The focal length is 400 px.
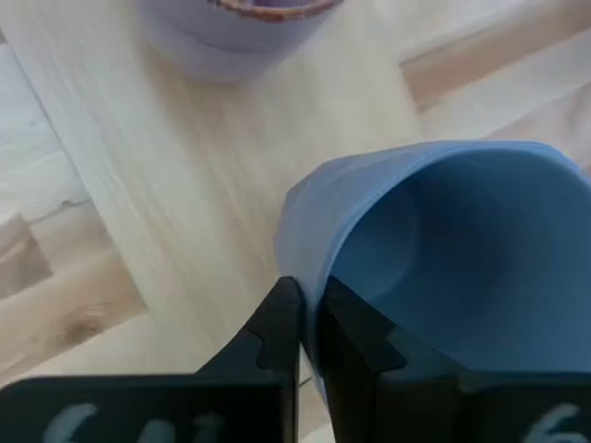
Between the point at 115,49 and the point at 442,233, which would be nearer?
the point at 442,233

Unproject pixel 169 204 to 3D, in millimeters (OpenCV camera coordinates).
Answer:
(-67, -9, 208)

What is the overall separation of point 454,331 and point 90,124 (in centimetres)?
19.1

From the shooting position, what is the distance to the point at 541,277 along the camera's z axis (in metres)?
0.137

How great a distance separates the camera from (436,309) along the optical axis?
161 mm

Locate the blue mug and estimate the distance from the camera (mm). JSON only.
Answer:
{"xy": [462, 257], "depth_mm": 162}

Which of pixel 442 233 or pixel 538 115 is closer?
pixel 442 233

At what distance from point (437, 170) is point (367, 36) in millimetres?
143

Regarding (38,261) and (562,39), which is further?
(562,39)

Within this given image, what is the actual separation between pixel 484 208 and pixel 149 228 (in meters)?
0.155

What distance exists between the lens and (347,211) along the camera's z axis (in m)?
0.091

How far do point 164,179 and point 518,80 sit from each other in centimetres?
32.6

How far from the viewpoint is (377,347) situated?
67 mm

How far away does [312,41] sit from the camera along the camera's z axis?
0.241 m

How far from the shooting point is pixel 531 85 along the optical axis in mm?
371

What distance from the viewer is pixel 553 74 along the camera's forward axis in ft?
1.250

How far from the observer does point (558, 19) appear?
38.2 centimetres

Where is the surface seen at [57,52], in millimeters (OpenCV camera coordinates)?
(-118, -84, 188)
